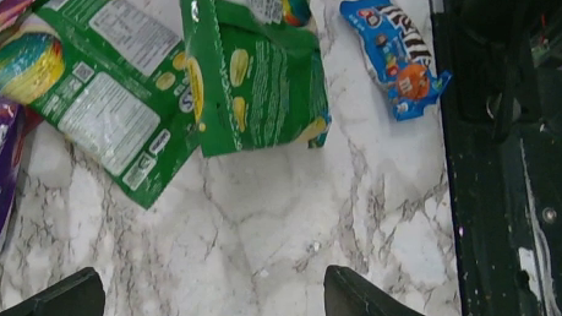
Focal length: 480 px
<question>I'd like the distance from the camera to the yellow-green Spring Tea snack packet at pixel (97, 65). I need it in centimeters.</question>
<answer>approx. 36.1 cm</answer>
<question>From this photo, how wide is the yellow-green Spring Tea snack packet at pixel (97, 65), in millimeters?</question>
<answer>approx. 159 mm</answer>
